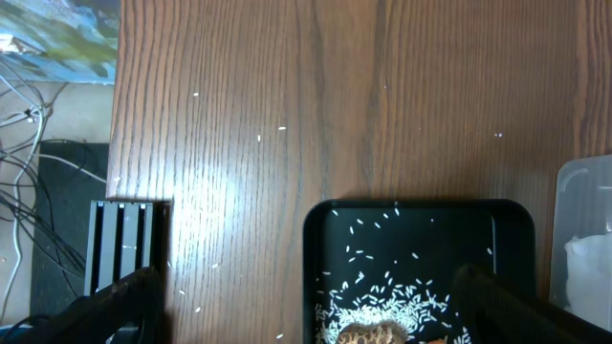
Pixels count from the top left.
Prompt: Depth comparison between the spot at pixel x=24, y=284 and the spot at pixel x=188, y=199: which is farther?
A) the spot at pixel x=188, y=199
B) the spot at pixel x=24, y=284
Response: B)

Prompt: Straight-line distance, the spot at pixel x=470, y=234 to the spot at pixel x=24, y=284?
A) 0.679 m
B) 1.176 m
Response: B)

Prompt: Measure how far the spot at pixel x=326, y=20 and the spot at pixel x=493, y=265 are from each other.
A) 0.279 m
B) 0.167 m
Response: A)

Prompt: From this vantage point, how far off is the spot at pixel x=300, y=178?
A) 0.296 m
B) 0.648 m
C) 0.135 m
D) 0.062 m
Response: A)

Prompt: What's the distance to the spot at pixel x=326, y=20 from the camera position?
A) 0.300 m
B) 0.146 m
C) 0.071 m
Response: A)

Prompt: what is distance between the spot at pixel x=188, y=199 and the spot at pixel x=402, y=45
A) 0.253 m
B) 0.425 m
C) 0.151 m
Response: A)

